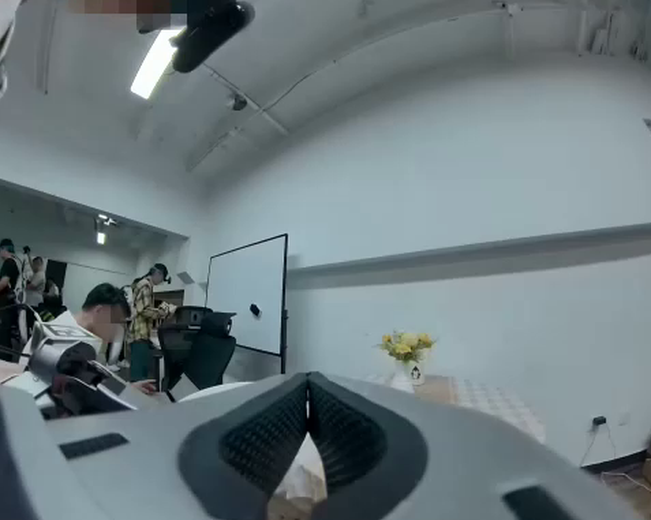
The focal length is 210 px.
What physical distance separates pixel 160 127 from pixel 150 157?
1.617ft

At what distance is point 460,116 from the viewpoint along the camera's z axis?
1.01 metres

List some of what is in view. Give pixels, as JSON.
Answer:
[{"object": "whiteboard", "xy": [247, 296]}]

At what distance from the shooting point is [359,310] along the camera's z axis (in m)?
1.20

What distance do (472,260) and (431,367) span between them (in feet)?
1.95

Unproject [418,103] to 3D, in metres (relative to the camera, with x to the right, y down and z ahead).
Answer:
(0.650, -1.082, 1.187)

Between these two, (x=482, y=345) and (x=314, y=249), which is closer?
(x=482, y=345)

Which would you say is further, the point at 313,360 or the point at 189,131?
the point at 189,131

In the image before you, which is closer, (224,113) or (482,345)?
(482,345)

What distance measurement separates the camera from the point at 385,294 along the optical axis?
1147 millimetres

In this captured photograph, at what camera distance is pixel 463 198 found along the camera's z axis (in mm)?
965

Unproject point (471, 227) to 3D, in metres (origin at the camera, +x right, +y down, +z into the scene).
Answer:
(0.728, -0.171, 0.919)

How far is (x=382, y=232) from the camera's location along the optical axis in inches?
46.03

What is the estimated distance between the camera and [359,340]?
1158mm

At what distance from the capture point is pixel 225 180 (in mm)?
2374

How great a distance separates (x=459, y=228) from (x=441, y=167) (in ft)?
1.24

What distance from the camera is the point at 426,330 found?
99.7cm

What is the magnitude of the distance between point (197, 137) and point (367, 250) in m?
2.68
